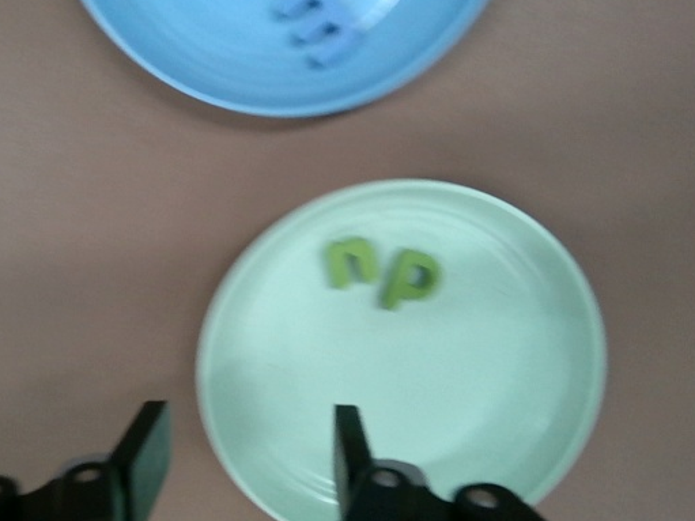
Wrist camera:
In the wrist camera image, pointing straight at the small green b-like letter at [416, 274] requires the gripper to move up.
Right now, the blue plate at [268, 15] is 0.190 m from the gripper tips.
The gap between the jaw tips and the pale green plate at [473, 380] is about 0.166 m.
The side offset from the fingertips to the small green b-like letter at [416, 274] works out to 0.079 m to the right.
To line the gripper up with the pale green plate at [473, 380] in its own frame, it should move 0.113 m to the right and 0.021 m down.
